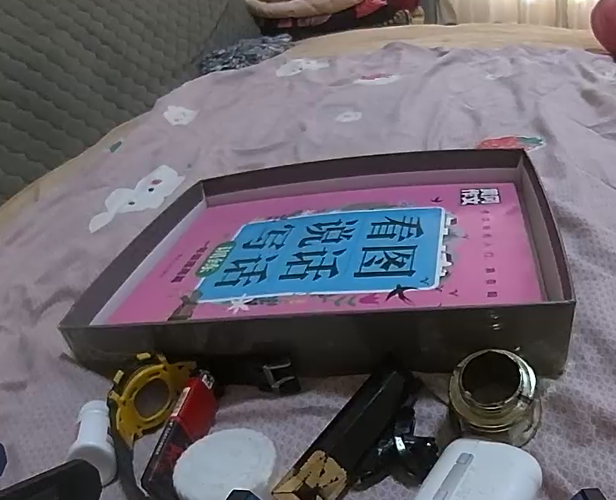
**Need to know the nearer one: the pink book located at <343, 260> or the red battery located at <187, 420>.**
red battery

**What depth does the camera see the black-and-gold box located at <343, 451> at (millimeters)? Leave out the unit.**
183

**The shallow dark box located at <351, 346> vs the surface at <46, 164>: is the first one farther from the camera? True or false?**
false

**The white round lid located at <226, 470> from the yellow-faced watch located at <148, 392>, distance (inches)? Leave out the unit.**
3.2

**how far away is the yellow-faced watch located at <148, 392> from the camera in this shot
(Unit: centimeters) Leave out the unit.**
24.8

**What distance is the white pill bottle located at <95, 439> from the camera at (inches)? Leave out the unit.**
8.3

